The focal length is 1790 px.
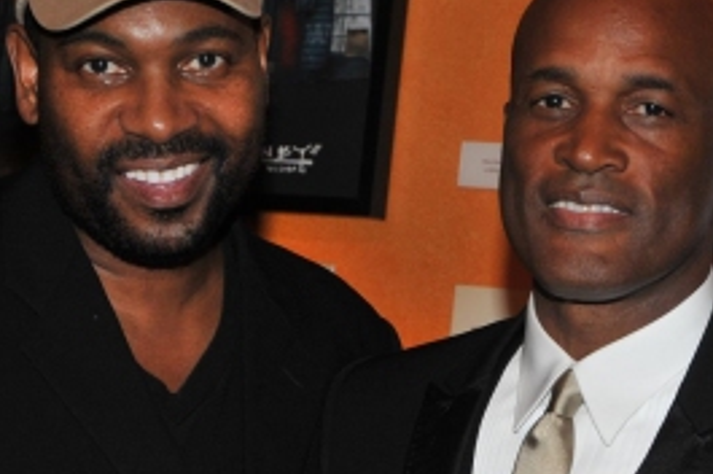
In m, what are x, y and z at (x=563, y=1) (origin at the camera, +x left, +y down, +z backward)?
(-0.24, -0.27, -2.08)

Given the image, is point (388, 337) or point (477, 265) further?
point (477, 265)

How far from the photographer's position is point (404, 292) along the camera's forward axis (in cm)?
322

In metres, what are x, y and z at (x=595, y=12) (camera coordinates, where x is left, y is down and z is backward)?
(-0.27, -0.26, -2.04)

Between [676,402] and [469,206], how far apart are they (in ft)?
4.15

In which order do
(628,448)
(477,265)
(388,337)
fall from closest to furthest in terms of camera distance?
(628,448) → (388,337) → (477,265)

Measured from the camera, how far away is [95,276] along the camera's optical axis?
7.19 ft

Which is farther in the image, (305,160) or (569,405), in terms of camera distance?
(305,160)

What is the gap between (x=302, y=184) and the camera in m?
3.25

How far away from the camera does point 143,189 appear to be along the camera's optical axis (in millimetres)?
2153

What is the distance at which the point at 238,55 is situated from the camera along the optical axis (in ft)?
7.33

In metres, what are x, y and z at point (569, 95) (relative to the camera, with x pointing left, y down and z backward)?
(-0.24, -0.16, -2.04)

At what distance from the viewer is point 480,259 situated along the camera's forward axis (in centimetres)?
316

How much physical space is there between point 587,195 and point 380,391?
40 cm

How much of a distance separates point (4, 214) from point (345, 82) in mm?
1111

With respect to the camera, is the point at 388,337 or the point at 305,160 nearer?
the point at 388,337

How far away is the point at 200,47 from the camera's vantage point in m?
2.20

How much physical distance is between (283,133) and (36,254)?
1129mm

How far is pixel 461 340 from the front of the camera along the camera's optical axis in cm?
224

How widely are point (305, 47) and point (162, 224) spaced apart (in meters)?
1.15

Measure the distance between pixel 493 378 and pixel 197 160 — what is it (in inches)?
17.3

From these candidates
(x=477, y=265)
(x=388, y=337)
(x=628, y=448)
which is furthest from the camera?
(x=477, y=265)

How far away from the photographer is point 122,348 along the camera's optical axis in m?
2.15
